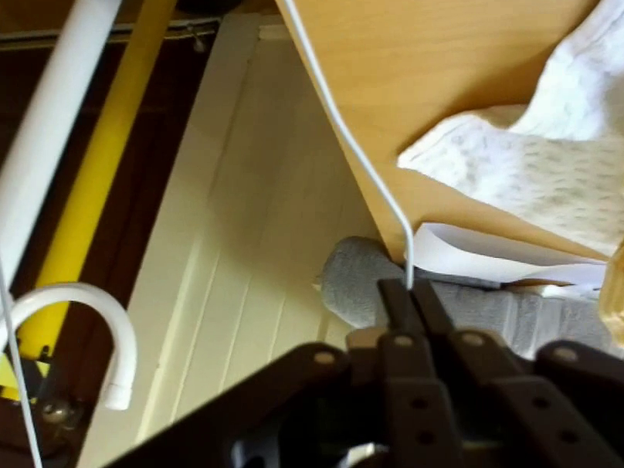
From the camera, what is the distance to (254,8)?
4.811 ft

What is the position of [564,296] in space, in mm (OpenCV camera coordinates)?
(319, 80, 718)

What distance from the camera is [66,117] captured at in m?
0.532

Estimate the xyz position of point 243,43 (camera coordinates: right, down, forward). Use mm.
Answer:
(-175, -487, 1458)

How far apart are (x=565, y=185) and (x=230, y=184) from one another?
913 mm

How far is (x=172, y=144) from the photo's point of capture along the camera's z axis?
1421 mm

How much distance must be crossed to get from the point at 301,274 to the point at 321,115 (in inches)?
15.30

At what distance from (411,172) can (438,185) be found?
1.27 inches

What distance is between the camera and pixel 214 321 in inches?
46.66

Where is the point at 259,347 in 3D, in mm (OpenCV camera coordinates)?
(-107, 228, 1130)

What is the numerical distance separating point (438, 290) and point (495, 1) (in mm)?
452

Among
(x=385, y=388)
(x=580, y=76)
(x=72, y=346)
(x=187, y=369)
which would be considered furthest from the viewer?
(x=72, y=346)

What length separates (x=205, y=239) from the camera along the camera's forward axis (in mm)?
1267

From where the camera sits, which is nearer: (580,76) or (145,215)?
(580,76)

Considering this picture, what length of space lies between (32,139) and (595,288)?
0.660 meters

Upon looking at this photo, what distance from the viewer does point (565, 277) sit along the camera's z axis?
0.693 meters

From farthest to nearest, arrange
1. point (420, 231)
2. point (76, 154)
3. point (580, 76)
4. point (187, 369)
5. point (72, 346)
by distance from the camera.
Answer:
point (76, 154)
point (72, 346)
point (187, 369)
point (420, 231)
point (580, 76)

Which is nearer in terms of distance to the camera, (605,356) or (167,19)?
(605,356)

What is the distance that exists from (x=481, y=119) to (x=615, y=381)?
0.356m

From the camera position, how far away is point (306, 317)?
44.08 inches

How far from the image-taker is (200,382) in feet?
3.765

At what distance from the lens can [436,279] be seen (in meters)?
0.732
